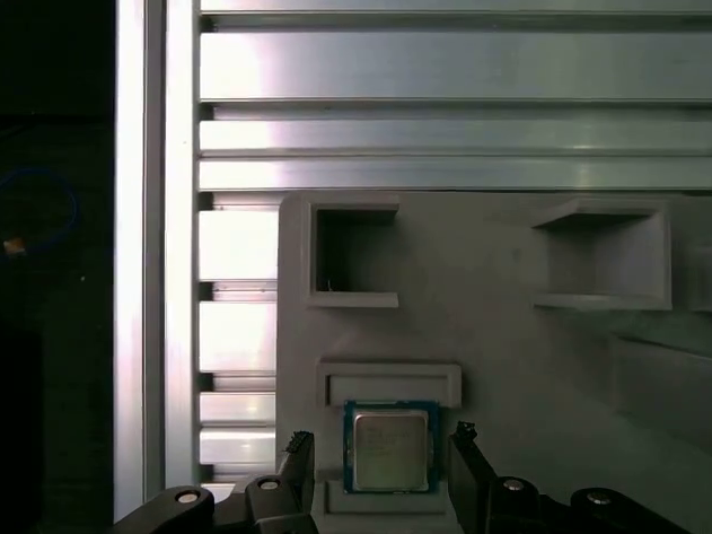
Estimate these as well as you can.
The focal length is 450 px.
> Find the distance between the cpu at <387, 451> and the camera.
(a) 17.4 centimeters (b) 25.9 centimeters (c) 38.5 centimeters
a
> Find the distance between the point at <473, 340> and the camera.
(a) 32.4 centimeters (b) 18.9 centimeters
b
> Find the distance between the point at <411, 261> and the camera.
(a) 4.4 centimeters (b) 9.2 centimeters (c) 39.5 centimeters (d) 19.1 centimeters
d
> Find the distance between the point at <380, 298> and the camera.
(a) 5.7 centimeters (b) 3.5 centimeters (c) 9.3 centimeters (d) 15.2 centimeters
d
